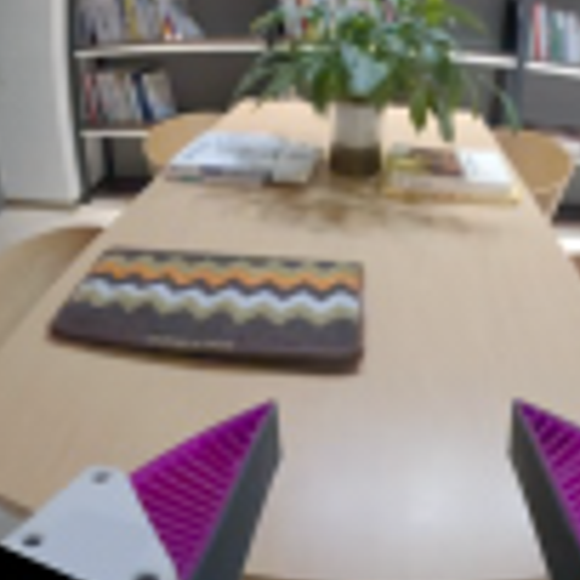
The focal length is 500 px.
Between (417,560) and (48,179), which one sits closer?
(417,560)

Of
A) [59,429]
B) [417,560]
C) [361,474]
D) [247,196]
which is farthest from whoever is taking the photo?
[247,196]

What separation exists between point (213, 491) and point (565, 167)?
1.163 metres

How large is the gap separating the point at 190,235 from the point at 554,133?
6.845 ft

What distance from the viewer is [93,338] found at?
0.494m

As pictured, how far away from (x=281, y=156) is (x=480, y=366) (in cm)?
56.1

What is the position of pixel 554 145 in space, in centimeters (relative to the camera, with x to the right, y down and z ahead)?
(65.7, -35.5, 108.4)

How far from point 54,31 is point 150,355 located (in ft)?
7.244

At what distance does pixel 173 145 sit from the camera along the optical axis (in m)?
1.219

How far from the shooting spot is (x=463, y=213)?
2.452ft

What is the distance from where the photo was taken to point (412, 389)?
1.461 ft

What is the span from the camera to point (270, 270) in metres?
0.596

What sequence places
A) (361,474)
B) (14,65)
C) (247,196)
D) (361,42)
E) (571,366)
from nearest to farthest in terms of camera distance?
(361,474) → (571,366) → (361,42) → (247,196) → (14,65)

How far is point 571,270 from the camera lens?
23.50 inches

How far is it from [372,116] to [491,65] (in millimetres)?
1419

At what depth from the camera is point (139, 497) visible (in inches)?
4.10

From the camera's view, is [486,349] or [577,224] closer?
[486,349]

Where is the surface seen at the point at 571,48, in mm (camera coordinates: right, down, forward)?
(1260, -1089, 1810)

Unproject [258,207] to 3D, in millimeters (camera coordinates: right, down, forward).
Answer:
(-51, -128, 779)

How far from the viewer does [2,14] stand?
6.396 feet

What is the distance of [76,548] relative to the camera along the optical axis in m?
0.081

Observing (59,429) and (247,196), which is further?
(247,196)

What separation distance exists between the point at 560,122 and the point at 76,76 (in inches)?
99.20
